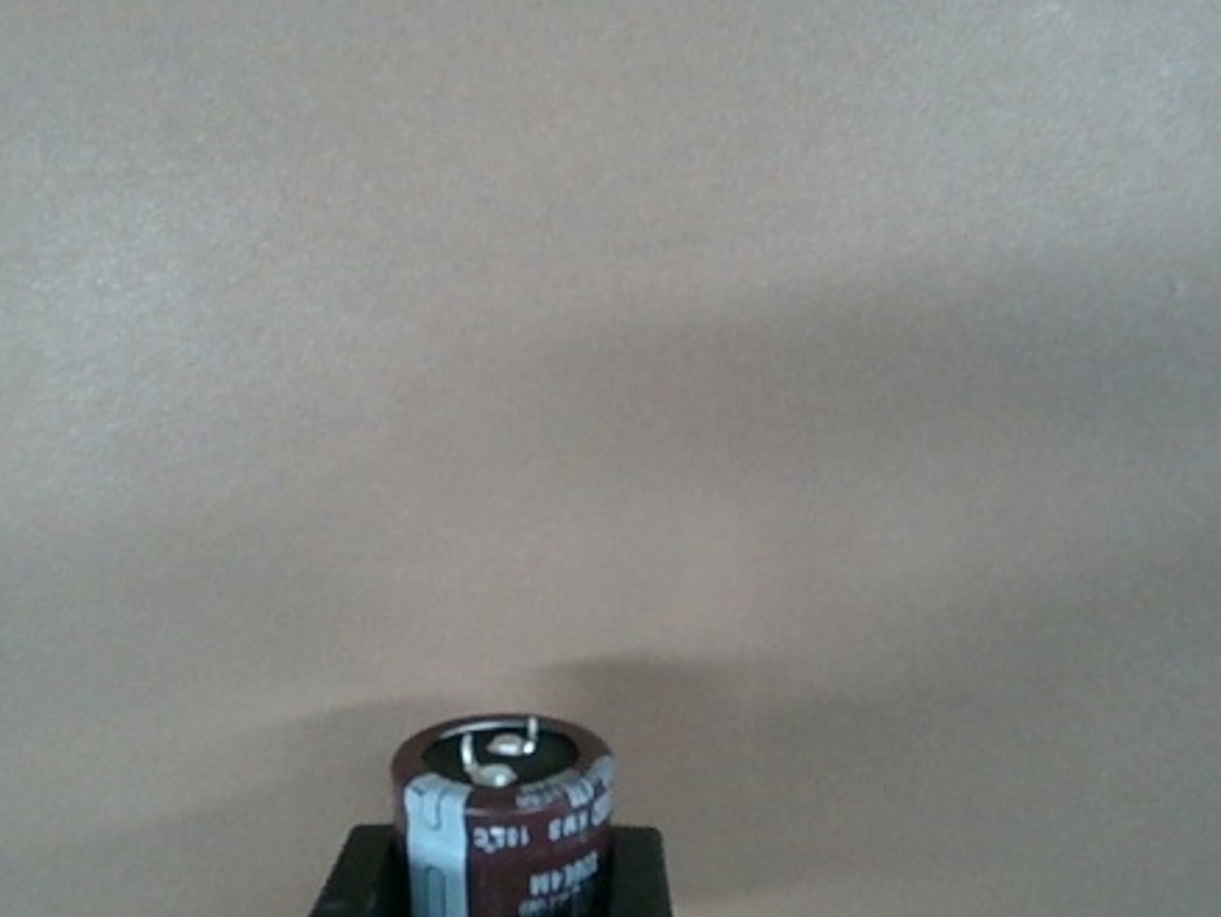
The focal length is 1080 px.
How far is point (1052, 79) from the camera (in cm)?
18.0
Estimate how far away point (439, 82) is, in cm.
17.9
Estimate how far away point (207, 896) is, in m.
0.205
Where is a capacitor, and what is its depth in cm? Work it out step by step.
Pixel: (500, 798)
Endpoints: (411, 912), (606, 912)
Apparent span = 606 - 411 = 195 px
True span ≈ 2.6 cm
Distance from the camera = focal length · true span / apparent span = 1080 · 2.6 / 195 = 14.4 cm
